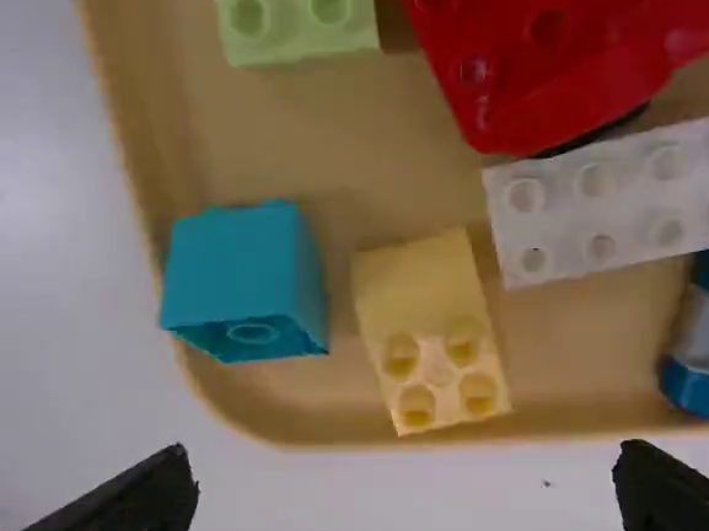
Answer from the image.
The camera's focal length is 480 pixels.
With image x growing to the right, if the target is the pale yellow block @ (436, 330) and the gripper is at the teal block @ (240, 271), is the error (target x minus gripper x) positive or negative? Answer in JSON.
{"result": "positive"}
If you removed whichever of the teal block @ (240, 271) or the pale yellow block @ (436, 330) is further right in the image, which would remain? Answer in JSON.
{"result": "the teal block"}
